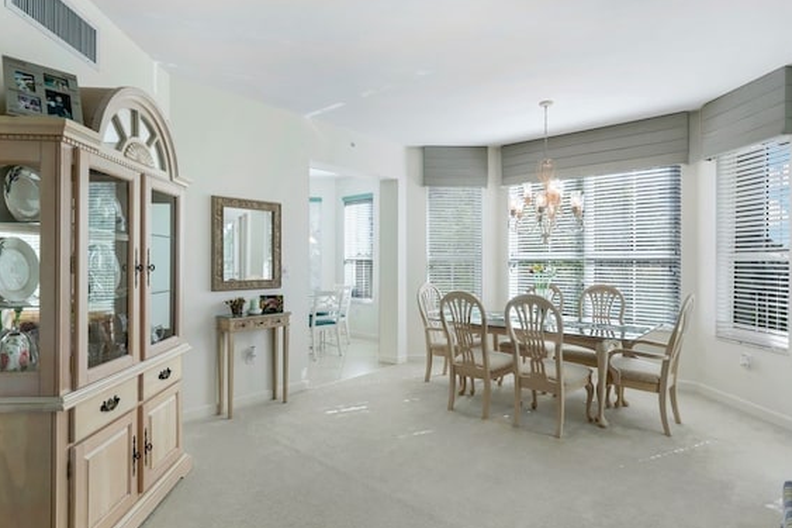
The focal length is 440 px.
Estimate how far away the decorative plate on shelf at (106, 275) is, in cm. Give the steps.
Opposite edges: (103, 244), (103, 299)
Physical span ≈ 25.8 cm
Apparent span = 299 − 244 = 55 px
Distance from the camera = focal length × physical span ÷ apparent span = 440 × 25.8 ÷ 55 = 206.4 cm
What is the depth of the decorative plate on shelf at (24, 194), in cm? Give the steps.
Opposite edges: (21, 165), (21, 222)
Physical span ≈ 23.1 cm
Apparent span = 222 − 165 = 57 px
Distance from the camera = focal length × physical span ÷ apparent span = 440 × 23.1 ÷ 57 = 178.3 cm
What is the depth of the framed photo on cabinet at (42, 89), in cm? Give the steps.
Opposite edges: (3, 85), (80, 95)
Physical span ≈ 32.9 cm
Apparent span = √((80 − 3)² + (95 − 85)²) = 78 px
Distance from the camera = focal length × physical span ÷ apparent span = 440 × 32.9 ÷ 78 = 185.6 cm
